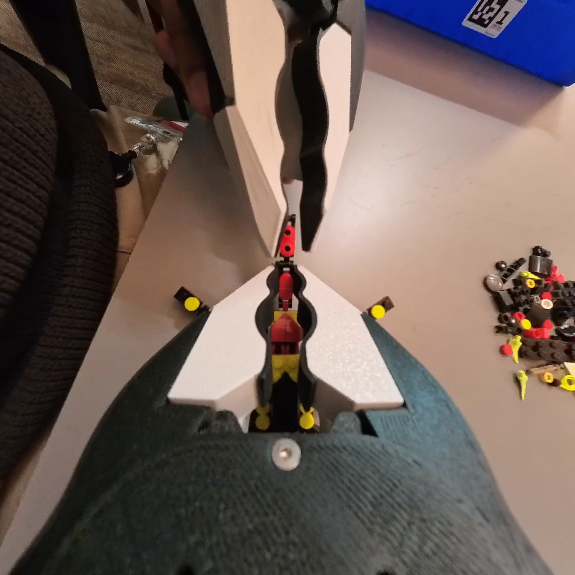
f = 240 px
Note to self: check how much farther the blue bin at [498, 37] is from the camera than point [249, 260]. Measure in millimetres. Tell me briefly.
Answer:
I'd say 75 mm.
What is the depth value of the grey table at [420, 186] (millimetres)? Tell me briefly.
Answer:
That's 213 mm.
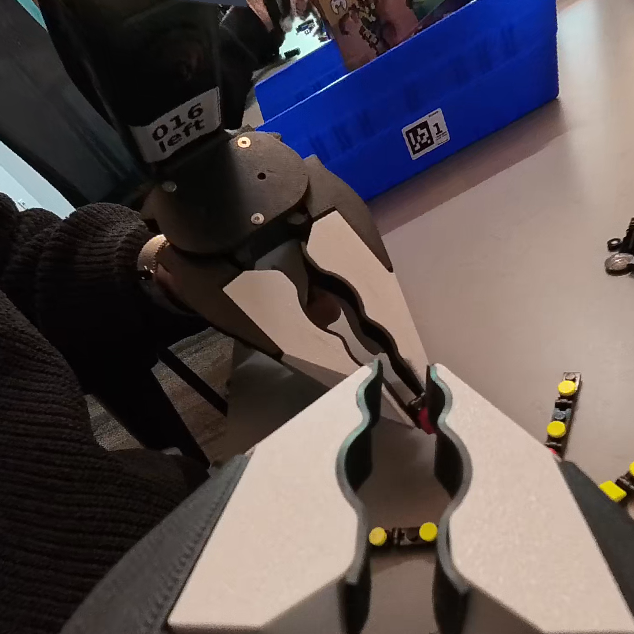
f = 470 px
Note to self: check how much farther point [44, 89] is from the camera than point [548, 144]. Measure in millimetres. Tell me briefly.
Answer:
I'd say 896 mm.
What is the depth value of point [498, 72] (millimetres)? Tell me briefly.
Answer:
That's 440 mm.
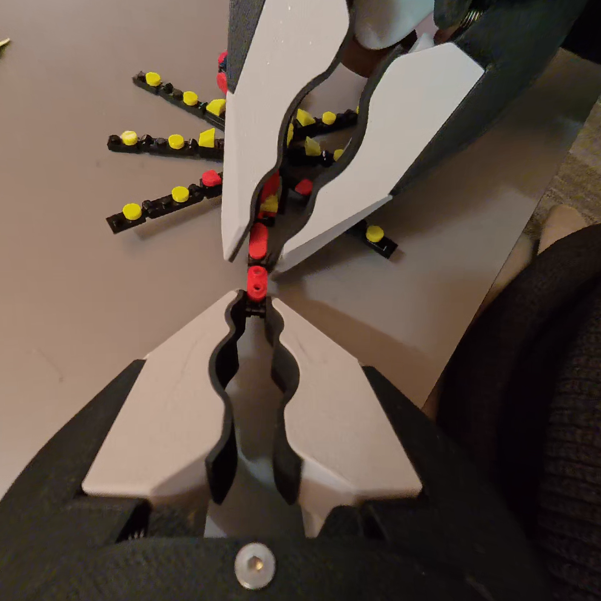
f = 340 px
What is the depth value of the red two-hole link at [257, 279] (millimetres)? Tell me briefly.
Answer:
That's 138 mm.
